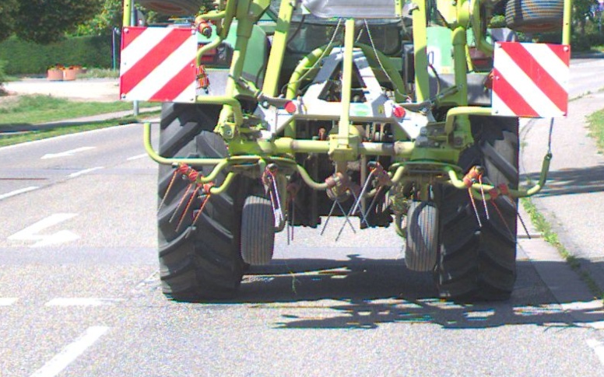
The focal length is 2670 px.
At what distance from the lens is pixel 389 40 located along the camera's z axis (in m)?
15.1

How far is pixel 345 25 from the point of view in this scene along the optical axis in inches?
671

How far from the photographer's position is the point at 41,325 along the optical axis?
15.4 meters

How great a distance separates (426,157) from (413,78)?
1.10 metres

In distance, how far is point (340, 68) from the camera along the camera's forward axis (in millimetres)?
16093

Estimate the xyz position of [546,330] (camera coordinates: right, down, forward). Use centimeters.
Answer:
(139, 81, 1514)

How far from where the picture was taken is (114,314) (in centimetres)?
1596

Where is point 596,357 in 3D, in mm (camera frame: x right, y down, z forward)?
(1534, 873, 13867)

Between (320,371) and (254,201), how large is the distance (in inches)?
159

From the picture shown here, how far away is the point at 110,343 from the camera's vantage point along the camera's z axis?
14.5 metres

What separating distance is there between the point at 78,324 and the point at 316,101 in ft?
6.20

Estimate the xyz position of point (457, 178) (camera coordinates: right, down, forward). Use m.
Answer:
(0.88, -0.06, 15.04)

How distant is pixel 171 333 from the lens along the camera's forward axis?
48.7 feet

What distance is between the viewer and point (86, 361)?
13.6 metres

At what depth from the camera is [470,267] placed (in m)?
16.7

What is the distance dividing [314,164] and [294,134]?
238mm
